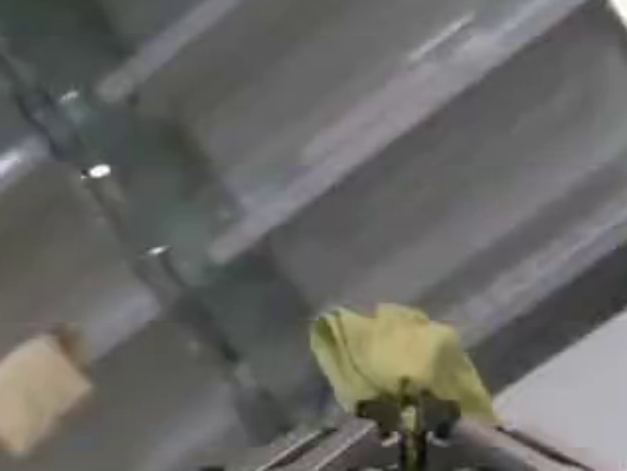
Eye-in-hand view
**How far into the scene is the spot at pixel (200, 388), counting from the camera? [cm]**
Around 154.7cm.

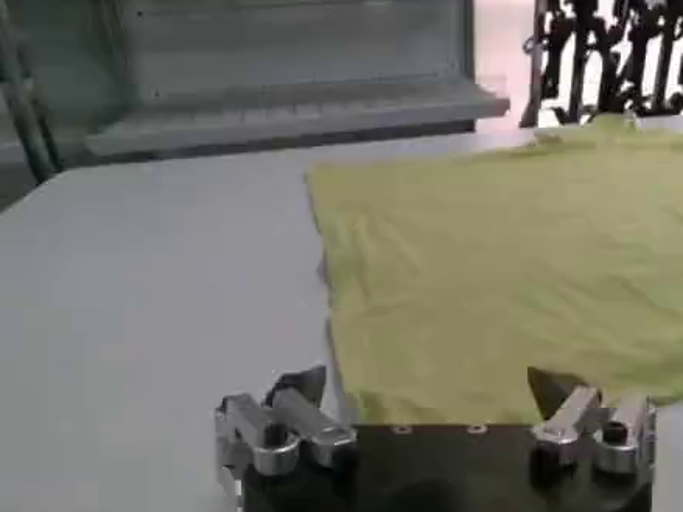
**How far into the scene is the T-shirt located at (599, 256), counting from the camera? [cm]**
Around 35.1cm.

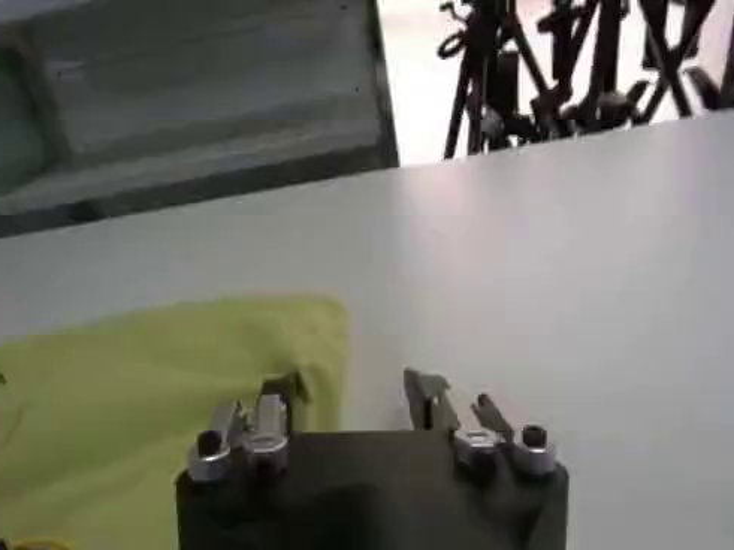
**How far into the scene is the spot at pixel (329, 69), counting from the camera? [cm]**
Around 129.4cm.

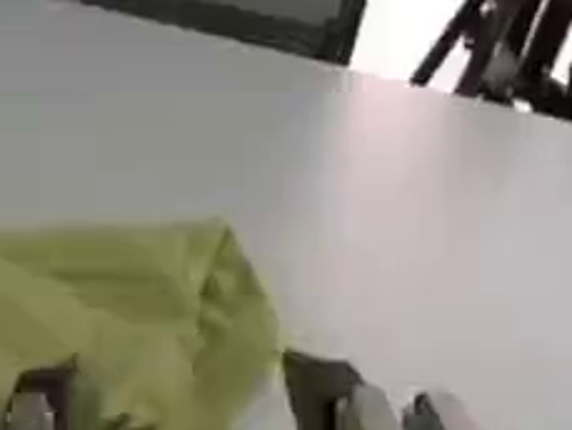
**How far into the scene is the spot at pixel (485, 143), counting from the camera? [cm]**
Around 52.0cm.

